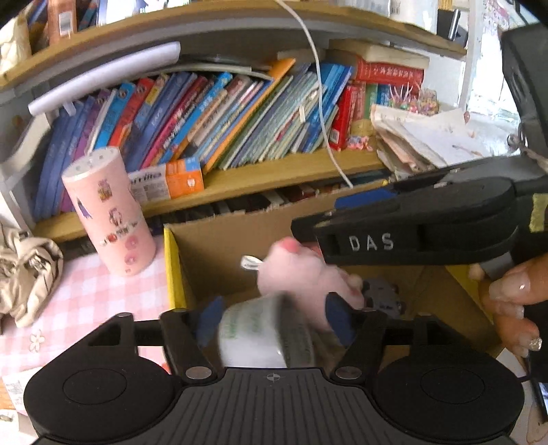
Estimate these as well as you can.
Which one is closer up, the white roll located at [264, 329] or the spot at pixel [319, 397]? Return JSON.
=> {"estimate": "spot at pixel [319, 397]"}
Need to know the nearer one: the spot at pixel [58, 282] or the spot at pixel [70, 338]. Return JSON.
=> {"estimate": "spot at pixel [70, 338]"}
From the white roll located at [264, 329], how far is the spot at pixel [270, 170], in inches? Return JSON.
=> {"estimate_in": 14.7}
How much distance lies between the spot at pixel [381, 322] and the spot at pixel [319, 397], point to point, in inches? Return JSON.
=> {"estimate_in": 1.9}
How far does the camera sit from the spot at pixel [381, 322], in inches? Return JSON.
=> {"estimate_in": 3.4}
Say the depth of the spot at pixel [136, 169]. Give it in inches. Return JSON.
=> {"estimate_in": 15.2}
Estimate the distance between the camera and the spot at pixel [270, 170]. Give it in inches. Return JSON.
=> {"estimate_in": 17.7}
